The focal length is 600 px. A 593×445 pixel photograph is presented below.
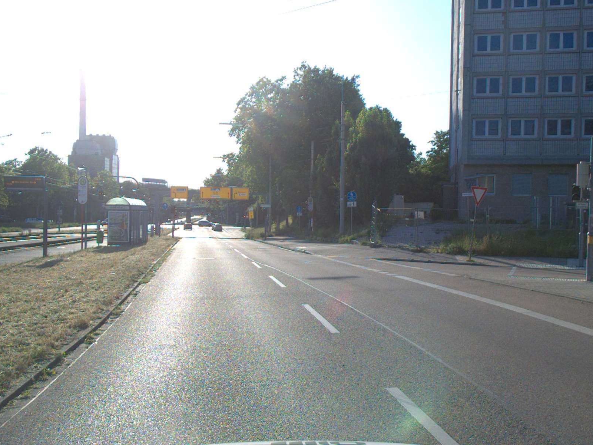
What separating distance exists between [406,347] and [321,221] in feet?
157

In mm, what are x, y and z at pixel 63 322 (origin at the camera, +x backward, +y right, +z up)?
(-8605, -3370, -1369)

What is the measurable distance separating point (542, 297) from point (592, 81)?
109ft

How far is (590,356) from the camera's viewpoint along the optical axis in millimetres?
6761

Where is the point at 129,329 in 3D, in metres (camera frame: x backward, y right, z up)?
(-8.59, -2.41, -1.47)

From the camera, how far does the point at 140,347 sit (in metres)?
7.28

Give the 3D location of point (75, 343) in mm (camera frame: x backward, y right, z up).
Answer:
(-7414, -2749, -1438)

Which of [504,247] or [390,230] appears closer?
[504,247]

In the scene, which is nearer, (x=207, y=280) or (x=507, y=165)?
(x=207, y=280)

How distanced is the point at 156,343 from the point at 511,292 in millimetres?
7841

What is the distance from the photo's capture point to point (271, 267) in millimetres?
19960

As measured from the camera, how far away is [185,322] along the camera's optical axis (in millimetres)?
9185

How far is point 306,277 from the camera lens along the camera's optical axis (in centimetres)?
1641

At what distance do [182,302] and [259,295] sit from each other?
1.64 metres

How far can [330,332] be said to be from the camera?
8231 millimetres

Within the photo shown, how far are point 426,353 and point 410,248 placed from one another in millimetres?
21825

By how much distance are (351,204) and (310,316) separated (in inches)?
1128

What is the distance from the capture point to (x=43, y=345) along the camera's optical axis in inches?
278

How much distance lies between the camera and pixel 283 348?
287 inches

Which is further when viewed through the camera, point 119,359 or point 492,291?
point 492,291

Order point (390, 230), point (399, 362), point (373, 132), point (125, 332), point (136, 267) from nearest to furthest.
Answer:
1. point (399, 362)
2. point (125, 332)
3. point (136, 267)
4. point (390, 230)
5. point (373, 132)

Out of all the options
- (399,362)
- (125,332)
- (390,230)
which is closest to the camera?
(399,362)

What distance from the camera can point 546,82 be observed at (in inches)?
1580
